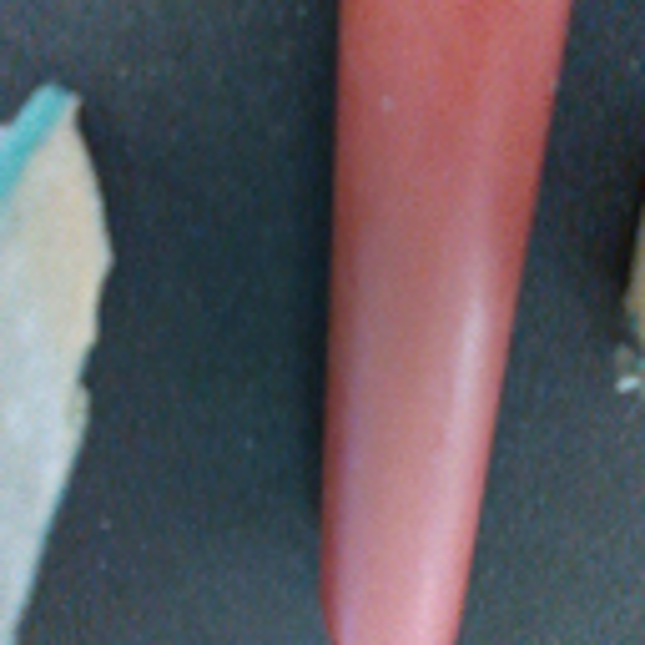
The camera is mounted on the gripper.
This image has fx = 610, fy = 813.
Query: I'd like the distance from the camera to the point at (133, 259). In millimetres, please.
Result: 89
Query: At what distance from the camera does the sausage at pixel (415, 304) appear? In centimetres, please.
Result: 6.9
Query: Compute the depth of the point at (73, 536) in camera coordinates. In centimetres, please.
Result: 11.1
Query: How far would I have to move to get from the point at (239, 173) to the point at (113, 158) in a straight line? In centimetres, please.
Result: 1.7
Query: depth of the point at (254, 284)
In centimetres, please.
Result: 9.1
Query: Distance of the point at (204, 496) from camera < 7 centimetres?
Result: No
